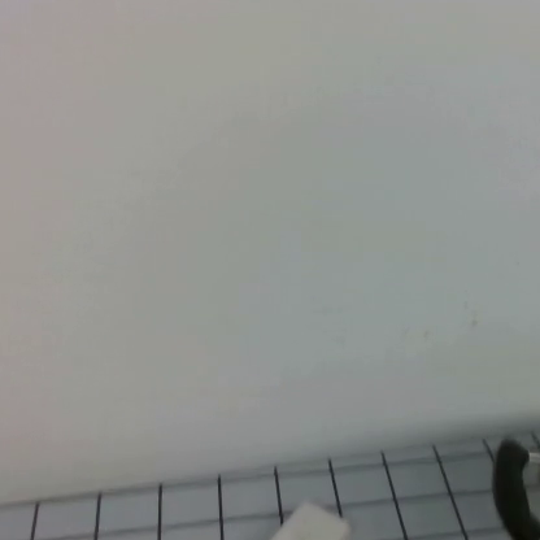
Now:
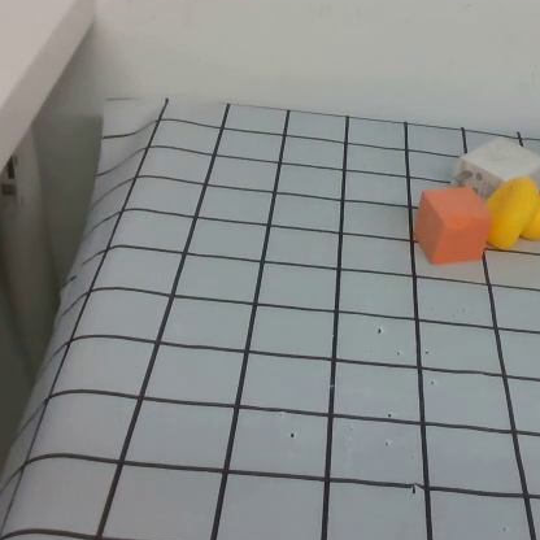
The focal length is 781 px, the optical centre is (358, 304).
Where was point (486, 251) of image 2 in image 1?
out of view
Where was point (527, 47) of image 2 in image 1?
[320, 393]
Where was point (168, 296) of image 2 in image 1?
out of view
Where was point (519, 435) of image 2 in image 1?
out of view
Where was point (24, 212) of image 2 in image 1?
out of view
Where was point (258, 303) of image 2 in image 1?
out of view
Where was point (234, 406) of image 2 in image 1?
out of view
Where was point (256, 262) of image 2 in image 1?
out of view
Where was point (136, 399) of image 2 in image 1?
out of view
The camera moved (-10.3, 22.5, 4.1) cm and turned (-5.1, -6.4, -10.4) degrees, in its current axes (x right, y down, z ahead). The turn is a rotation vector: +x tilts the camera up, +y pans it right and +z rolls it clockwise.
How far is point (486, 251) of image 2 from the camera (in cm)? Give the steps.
In image 1: out of view, so can't triangulate
Estimated depth ≈ 52.5 cm
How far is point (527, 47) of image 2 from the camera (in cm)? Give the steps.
In image 1: (320, 393)
Lens distortion: small
With the camera's turn undone = (320, 393) rotated by (5.1, 6.4, 10.4) degrees = (398, 323)
Disparity in y = 323 − 47 = 276 px
Pixels from centre = 323 − 304 = 19 px
Depth = (focal length × move down − pixels from centre × move ahead) ÷ disparity = (781 × 22.5 − 19 × 4.1) ÷ 276 = (17572.5 − 77.9) ÷ 276 = 17494.6 ÷ 276 = 63.4 cm
